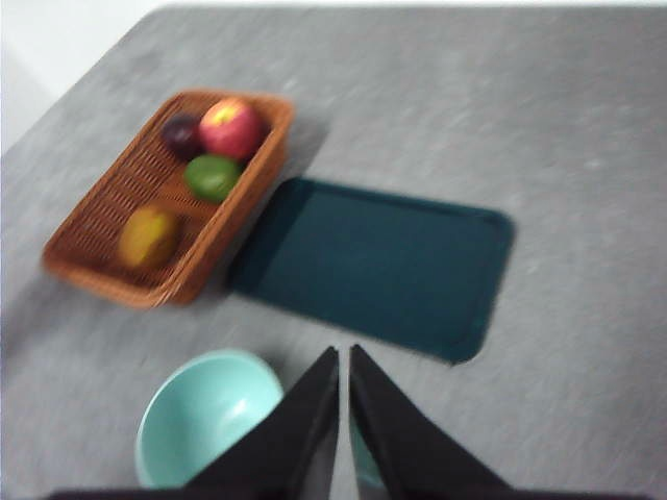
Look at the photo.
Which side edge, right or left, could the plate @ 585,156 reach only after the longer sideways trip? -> left
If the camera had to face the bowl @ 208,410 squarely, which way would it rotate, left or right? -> left
